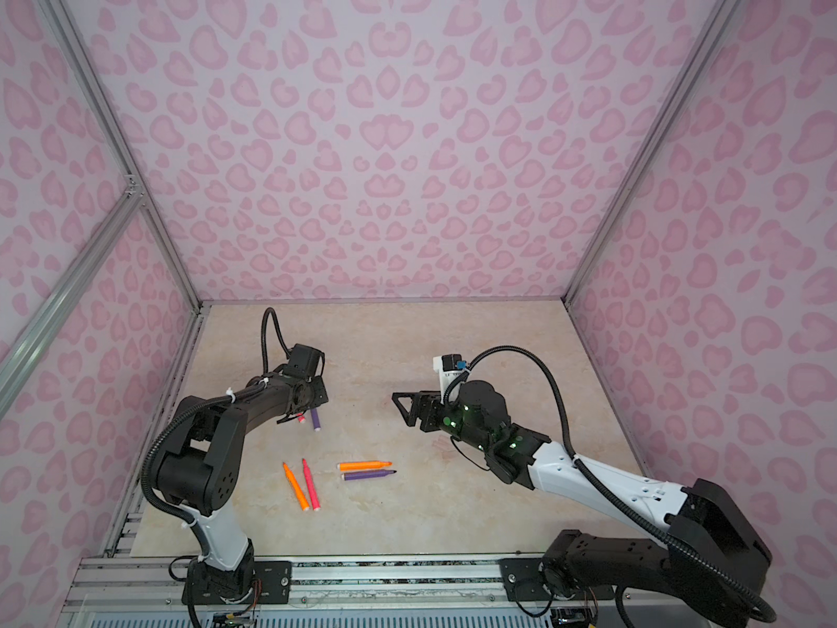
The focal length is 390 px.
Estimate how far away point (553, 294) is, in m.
1.263
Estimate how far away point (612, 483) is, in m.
0.494
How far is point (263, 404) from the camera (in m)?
0.613
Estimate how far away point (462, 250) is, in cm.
113.6
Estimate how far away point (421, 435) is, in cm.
94.5
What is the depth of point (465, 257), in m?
1.149
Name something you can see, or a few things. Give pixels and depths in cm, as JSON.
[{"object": "pink highlighter pen", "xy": [308, 478], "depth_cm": 87.4}, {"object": "diagonal aluminium frame bar", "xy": [82, 265], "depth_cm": 75.2}, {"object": "aluminium base rail", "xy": [454, 583], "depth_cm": 75.7}, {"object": "purple highlighter pen", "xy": [348, 475], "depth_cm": 87.8}]
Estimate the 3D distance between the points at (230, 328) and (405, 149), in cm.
70.5
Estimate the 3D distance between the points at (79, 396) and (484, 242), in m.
1.044
